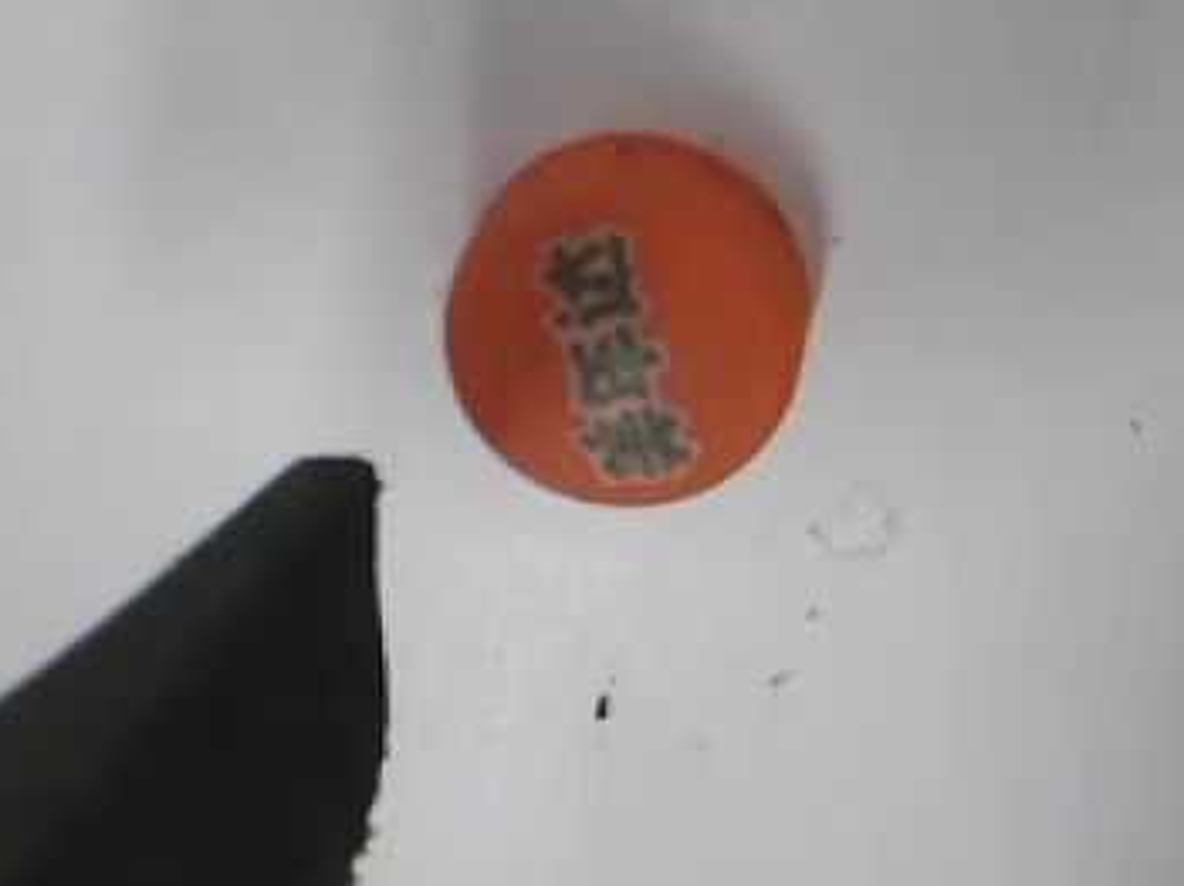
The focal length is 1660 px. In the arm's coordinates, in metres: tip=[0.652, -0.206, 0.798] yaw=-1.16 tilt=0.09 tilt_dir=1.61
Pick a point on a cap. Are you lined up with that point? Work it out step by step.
Cap: pixel (634, 316)
Where the gripper would land: (841, 415)
Error right in the image ~ -0.016 m
Error up in the image ~ 0.014 m
Image right, in the arm's axes = (cos(yaw), sin(yaw)) = (cos(-1.16), sin(-1.16)) = (0.399, -0.917)
Image up, in the arm's axes = (-sin(yaw), cos(yaw)) = (0.917, 0.399)
Move = error right * image right + error up * image up = -0.016 * (0.399, -0.917) + 0.014 * (0.917, 0.399) = (0.006, 0.020) m
Target = tip + move = (0.652, -0.206) + (0.006, 0.020) = (0.658, -0.186) m
Length of the move = sqrt(0.006**2 + 0.020**2) = 0.021 m
Lined up (within 0.02 m)? 0.021 >= 0.02, so no
